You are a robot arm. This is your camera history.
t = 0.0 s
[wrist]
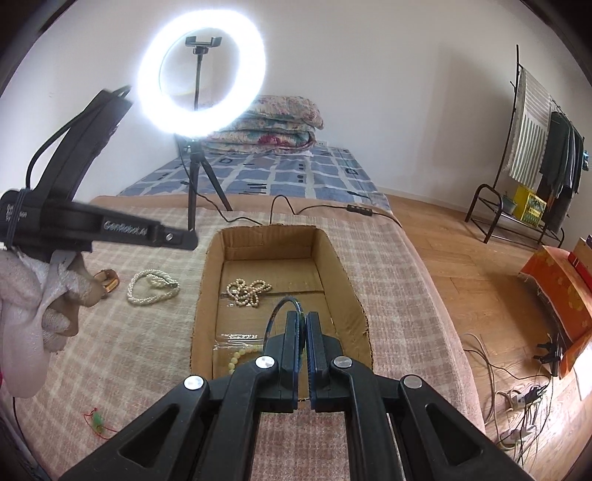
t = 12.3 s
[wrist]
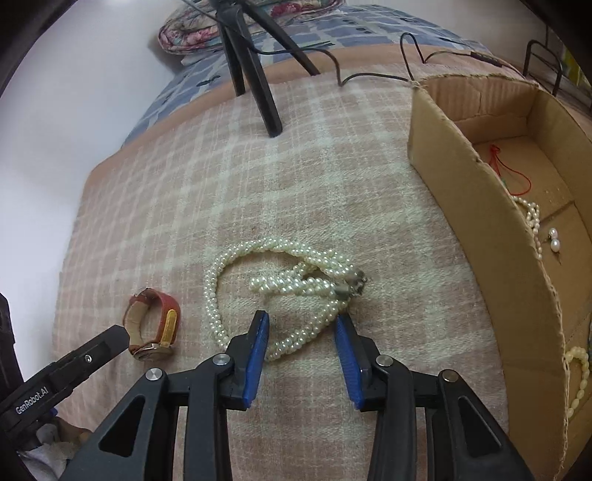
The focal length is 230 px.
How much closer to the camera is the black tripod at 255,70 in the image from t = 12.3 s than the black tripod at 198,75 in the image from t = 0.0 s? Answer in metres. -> 0.130 meters
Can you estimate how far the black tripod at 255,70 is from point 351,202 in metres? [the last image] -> 0.161 meters
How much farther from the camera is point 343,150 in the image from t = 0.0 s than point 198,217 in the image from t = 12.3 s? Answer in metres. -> 1.222 meters
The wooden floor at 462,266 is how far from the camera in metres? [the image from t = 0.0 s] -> 1.006 meters
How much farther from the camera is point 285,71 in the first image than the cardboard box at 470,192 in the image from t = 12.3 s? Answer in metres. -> 1.094 meters
